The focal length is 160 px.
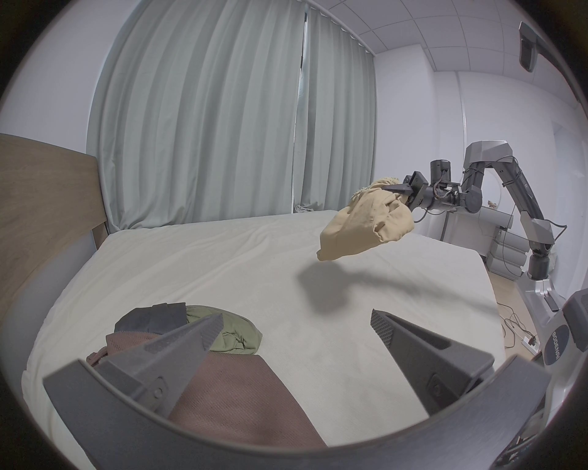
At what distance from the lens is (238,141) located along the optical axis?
3.255 feet

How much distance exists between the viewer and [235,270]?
46.3cm

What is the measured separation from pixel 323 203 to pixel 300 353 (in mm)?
1599

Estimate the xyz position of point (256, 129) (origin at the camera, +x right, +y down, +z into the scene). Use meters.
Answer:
(-0.285, -0.797, 1.048)

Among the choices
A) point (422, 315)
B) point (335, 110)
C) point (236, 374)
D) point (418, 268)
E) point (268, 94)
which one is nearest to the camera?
point (236, 374)

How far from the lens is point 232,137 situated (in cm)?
97.2

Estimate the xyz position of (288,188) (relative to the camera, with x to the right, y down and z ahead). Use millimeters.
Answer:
(-45, -414, 1392)

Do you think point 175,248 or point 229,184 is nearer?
point 175,248

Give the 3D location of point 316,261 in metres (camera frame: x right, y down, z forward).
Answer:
(0.082, 0.094, 0.567)

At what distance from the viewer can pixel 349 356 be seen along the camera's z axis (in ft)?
0.744

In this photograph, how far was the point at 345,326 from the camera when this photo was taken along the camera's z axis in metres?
0.295

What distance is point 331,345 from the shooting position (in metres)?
0.252

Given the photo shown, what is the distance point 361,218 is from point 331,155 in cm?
159.2

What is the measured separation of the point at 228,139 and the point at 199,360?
1234 millimetres

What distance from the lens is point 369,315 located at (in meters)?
0.320

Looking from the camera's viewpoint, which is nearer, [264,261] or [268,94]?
[264,261]

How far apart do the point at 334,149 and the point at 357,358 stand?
1.790 metres

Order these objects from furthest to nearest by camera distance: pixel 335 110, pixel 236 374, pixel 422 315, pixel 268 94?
pixel 335 110, pixel 268 94, pixel 422 315, pixel 236 374

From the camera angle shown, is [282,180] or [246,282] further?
[282,180]

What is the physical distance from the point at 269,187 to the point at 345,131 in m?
1.154

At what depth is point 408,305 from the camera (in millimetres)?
342

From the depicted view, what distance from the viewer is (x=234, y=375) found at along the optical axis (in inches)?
6.37

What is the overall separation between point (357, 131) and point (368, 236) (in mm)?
1994
